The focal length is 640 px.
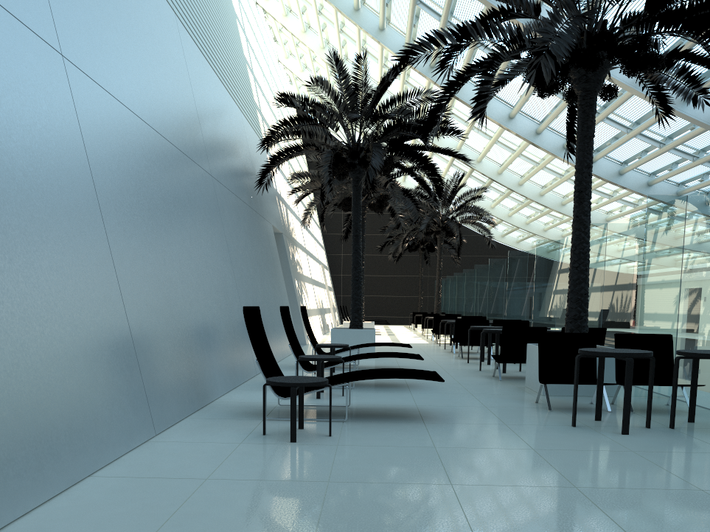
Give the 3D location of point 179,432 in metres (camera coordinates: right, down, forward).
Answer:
(-1.61, 1.51, 5.71)

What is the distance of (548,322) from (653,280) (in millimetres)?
5727

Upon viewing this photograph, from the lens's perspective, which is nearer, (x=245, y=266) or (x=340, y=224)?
(x=245, y=266)

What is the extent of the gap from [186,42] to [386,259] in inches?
1140

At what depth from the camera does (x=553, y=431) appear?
236 inches

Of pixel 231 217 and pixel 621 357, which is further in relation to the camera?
pixel 231 217

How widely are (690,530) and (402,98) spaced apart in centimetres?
1282

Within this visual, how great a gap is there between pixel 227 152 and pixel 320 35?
1498cm

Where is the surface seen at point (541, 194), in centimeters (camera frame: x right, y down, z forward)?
(749, -278, 2684)

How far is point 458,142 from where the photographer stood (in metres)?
26.4

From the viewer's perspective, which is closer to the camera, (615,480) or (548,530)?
(548,530)

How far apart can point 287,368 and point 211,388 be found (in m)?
4.20

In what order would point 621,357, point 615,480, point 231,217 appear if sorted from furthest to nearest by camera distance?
1. point 231,217
2. point 621,357
3. point 615,480

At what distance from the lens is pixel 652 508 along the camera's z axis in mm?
3649

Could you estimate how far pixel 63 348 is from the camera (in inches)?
170

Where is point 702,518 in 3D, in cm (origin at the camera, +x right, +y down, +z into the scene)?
(198, 142, 347)

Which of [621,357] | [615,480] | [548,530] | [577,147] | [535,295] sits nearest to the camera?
[548,530]

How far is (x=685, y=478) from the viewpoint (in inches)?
171

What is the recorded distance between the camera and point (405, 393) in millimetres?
8585

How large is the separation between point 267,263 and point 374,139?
398 centimetres

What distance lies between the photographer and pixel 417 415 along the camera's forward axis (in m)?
6.77

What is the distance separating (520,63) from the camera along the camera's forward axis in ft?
34.0

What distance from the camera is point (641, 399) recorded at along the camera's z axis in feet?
27.1
